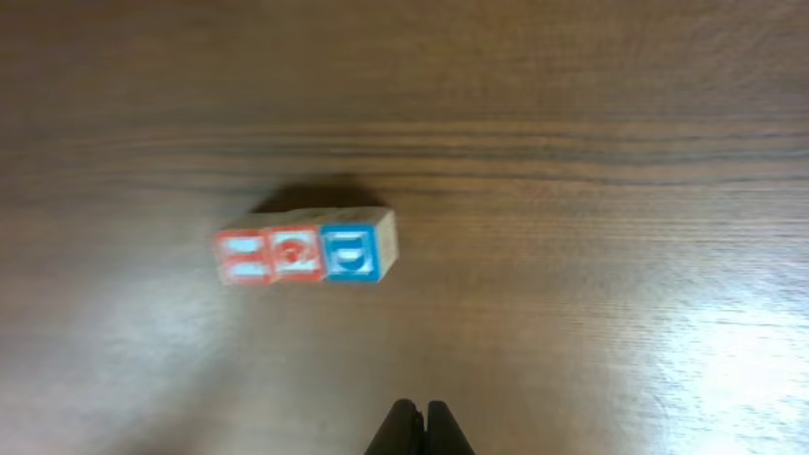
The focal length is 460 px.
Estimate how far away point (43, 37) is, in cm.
24.8
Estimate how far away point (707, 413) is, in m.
0.248
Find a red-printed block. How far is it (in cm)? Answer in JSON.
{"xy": [295, 242], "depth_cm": 22.0}
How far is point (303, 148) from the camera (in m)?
0.239
